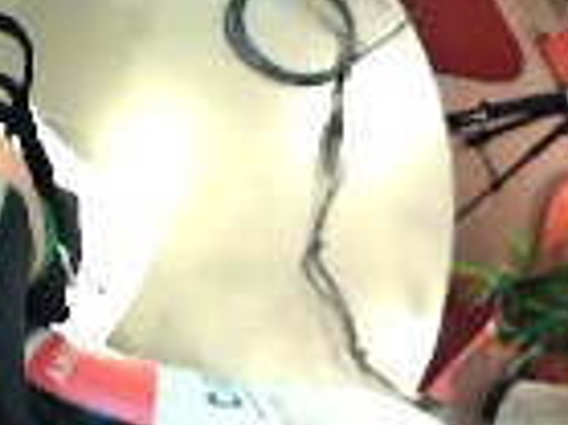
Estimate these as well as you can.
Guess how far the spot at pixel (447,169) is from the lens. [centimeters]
The spot at pixel (447,169) sits about 37.4 cm away.
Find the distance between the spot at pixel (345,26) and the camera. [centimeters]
Somewhere near 35.9 cm.
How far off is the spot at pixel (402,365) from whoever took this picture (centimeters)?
The camera is 30.9 cm from the spot at pixel (402,365).
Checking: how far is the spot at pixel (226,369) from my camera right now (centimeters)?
Roughly 26.8 cm from the viewpoint.
